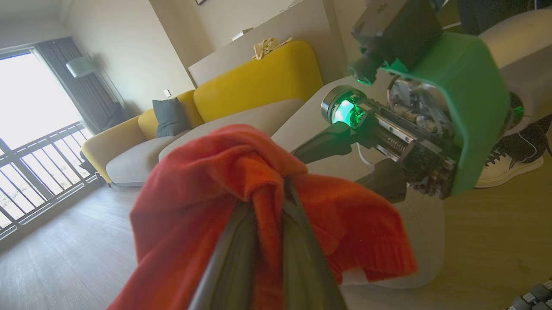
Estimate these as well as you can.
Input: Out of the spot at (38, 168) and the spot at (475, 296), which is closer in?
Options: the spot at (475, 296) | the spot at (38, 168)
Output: the spot at (475, 296)
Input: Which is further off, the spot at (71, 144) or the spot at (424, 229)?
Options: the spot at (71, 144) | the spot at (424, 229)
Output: the spot at (71, 144)
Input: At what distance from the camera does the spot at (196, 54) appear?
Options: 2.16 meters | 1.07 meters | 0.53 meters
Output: 2.16 meters
